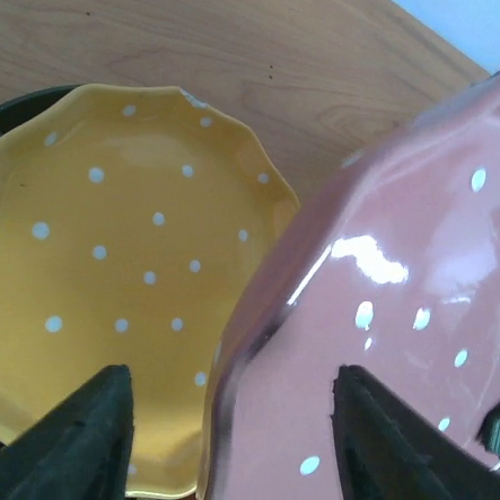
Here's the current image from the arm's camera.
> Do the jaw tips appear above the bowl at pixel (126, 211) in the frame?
No.
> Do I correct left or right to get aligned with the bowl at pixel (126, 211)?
Left.
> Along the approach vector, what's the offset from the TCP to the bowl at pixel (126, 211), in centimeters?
Roughly 12.9cm.
